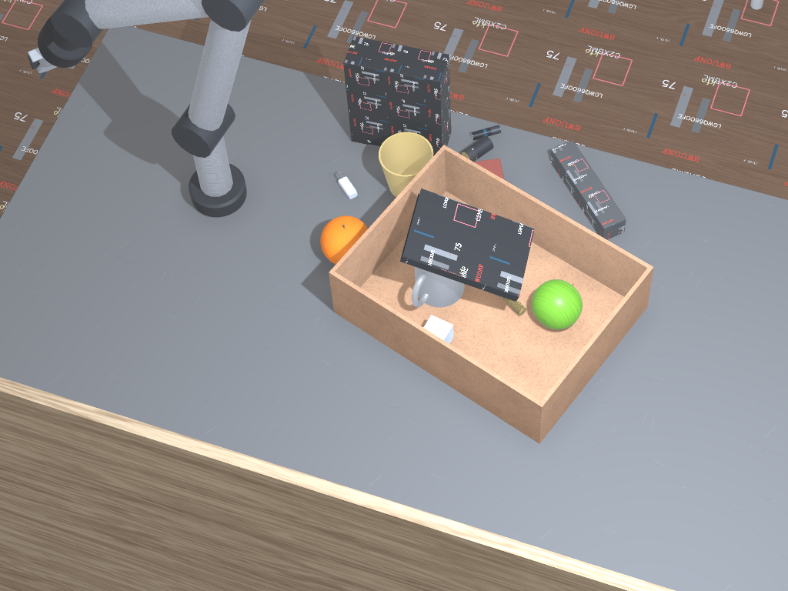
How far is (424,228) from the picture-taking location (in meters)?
2.727

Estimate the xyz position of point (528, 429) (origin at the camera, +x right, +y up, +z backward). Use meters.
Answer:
(0.204, -0.204, -2.681)

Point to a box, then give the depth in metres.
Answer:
(397, 92), 2.854 metres

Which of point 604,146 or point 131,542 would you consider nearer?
point 131,542

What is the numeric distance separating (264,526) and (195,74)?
0.909 meters

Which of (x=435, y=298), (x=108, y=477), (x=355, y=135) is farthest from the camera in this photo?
(x=355, y=135)

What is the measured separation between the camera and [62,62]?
2746 millimetres

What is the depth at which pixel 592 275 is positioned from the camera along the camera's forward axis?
9.295 ft

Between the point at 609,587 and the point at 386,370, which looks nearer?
the point at 609,587

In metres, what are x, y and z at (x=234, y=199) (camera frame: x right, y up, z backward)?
(-0.264, 0.158, -2.914)

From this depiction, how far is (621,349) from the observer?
9.098ft

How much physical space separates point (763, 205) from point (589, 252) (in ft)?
1.086

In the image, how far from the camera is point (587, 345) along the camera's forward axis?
264.2cm

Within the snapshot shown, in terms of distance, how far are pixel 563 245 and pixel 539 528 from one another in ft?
1.557

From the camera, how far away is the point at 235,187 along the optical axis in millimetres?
2924

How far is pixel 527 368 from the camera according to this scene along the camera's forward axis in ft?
9.053

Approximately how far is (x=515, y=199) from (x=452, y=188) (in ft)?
0.478

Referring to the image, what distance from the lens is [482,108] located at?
4.036 meters
